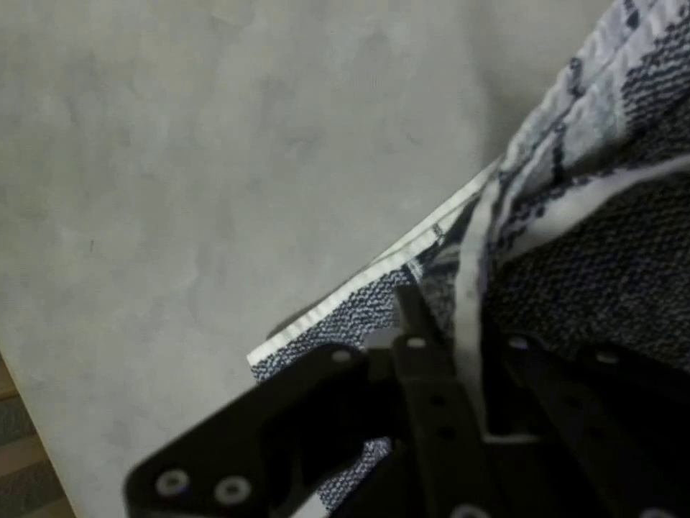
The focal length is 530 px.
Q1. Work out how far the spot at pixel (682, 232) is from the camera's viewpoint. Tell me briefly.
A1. I'd estimate 0.156 m.

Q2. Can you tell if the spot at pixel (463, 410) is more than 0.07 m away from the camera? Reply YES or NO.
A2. YES

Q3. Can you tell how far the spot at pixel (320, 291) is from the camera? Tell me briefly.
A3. Approximately 0.298 m.

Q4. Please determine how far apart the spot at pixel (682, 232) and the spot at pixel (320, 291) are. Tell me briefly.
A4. I'd say 0.184 m.

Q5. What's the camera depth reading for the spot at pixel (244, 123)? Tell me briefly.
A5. It's about 0.322 m away.

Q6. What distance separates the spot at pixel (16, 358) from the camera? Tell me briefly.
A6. About 0.441 m.

